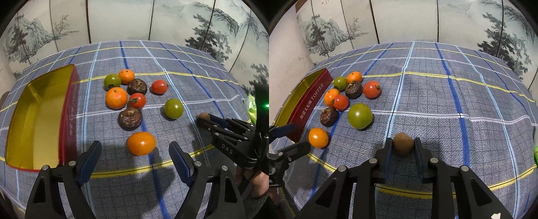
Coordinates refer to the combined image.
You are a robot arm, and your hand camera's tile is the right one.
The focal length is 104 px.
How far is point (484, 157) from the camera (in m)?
0.096
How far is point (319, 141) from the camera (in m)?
0.115
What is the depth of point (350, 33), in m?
0.770
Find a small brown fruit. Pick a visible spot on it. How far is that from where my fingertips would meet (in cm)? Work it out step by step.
Where the fingertips would meet: at (403, 142), depth ≈ 12.9 cm
Small brown fruit: at (403, 143), depth ≈ 10.6 cm
Ahead = object depth − fingertip depth = 10.6 − 12.9 = -2.3 cm
Right of the fingertips ≈ 0.0 cm
Down from the fingertips ≈ -0.6 cm
Distance = √(ahead² + right² + down²) = √((-2.3)² + 0.0² + (-0.6)²) = 2.4 cm
